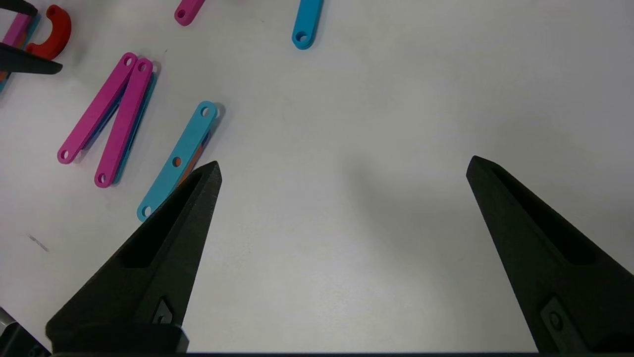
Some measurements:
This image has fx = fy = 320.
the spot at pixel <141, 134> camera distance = 30.8 centimetres
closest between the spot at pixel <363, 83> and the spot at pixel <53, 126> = The spot at pixel <363, 83>
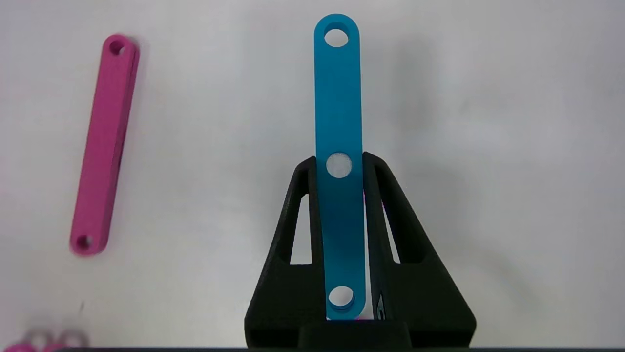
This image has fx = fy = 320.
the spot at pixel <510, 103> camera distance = 17.7 centimetres
